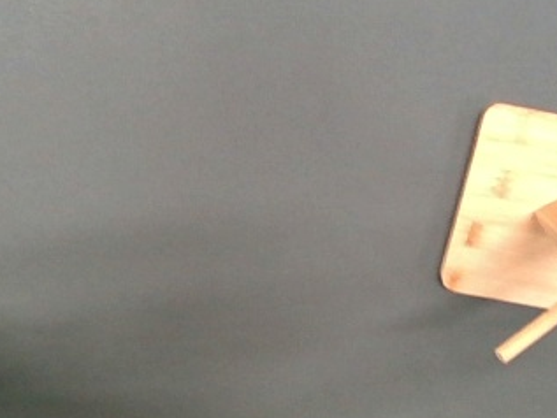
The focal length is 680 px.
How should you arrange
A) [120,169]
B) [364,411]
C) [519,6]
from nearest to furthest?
[519,6], [120,169], [364,411]

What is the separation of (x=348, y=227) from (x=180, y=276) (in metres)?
0.15

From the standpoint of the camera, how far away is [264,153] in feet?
1.85

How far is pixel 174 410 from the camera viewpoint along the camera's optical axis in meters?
0.64

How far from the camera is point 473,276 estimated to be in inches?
22.68

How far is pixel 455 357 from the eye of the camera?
1.989ft

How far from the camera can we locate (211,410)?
2.075ft

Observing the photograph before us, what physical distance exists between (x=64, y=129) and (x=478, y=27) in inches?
13.60

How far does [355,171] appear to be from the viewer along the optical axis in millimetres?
565

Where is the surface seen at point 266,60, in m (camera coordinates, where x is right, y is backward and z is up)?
(-0.010, -0.545, 0.118)

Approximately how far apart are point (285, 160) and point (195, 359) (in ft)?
0.66

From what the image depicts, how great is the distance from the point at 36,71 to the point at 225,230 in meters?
0.20

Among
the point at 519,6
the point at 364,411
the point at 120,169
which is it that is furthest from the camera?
the point at 364,411

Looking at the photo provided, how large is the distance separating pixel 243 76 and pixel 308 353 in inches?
9.91

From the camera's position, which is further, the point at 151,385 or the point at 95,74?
the point at 151,385

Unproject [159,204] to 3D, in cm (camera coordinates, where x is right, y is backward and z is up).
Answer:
(-10.2, -58.1, 0.4)

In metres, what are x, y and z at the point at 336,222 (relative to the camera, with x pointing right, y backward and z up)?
(0.049, -0.578, -0.011)

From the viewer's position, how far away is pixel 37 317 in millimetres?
616

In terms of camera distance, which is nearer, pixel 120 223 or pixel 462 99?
pixel 462 99

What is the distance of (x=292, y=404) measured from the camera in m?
0.63

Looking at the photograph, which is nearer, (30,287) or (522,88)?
(522,88)

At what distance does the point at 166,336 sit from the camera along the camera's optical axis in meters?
0.61

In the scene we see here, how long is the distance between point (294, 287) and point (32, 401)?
27.5cm
